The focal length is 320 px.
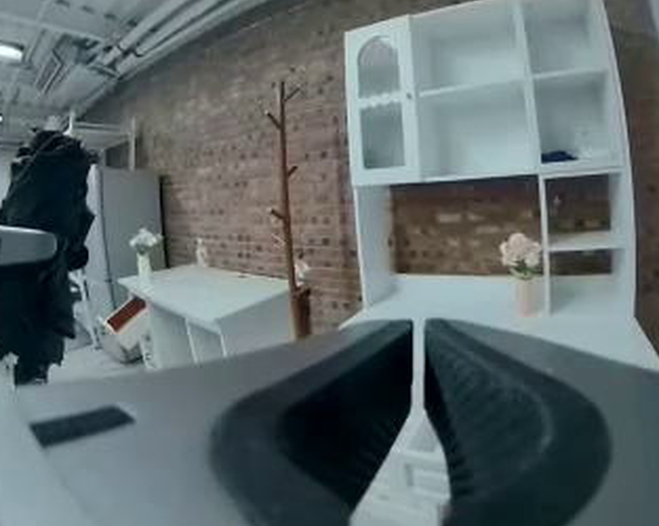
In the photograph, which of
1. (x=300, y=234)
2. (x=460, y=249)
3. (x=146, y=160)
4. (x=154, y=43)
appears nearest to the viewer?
(x=460, y=249)

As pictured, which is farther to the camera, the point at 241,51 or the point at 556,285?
the point at 241,51

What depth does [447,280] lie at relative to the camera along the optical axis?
1366mm

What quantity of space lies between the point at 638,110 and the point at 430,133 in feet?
2.913

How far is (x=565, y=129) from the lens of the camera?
0.899 metres

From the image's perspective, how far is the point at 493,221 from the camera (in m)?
1.239

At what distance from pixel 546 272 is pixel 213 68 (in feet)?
8.169

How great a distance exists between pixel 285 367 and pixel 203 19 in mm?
2634

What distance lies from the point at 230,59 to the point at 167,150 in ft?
3.401

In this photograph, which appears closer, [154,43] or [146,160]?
[154,43]

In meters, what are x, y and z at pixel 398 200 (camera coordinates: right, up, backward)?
(0.326, 0.288, -1.476)

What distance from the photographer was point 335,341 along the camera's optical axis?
0.103 m

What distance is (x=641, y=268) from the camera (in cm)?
93.4

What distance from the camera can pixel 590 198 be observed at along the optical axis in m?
0.977

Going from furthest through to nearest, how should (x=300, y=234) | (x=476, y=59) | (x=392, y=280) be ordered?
(x=300, y=234) → (x=392, y=280) → (x=476, y=59)

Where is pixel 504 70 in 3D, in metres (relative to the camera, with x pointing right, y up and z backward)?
(0.680, 0.749, -0.970)

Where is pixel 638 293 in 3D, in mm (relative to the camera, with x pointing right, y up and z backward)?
(1237, -225, -964)

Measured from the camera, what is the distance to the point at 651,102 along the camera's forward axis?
28.27 inches

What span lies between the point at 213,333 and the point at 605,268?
175.3 centimetres

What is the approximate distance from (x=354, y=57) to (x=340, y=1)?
0.702 m

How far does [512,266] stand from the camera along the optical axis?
97.7cm

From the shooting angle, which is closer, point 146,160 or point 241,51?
point 241,51

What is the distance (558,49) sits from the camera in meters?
0.821
